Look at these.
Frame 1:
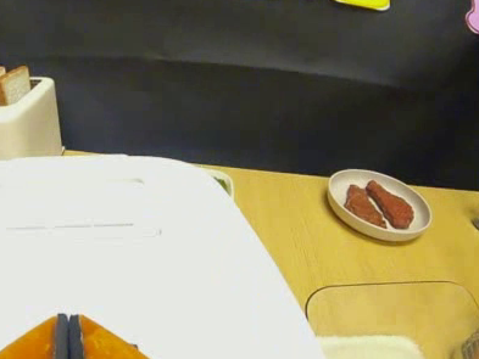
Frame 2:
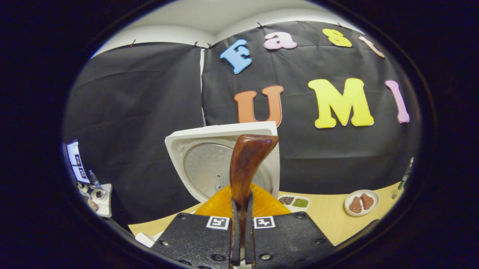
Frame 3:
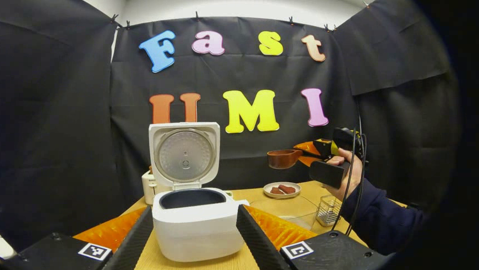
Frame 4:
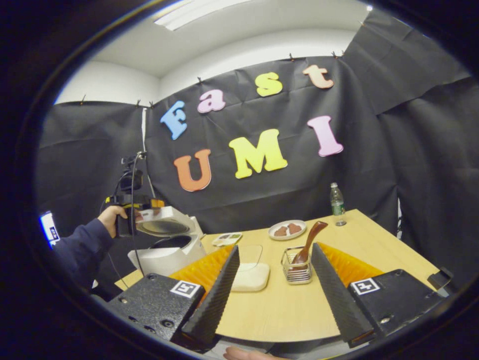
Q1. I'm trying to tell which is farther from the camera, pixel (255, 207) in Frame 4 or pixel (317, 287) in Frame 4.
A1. pixel (255, 207) in Frame 4

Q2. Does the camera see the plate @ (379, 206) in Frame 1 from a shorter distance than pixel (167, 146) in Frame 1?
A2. yes

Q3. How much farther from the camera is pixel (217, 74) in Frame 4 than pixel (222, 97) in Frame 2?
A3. 0.35 m

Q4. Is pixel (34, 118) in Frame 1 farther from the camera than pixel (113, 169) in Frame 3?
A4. no

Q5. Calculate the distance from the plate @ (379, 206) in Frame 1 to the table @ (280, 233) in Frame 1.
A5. about 0.19 m

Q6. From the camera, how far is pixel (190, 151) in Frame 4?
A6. about 1.11 m

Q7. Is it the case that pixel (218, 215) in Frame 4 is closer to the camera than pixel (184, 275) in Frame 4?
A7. no

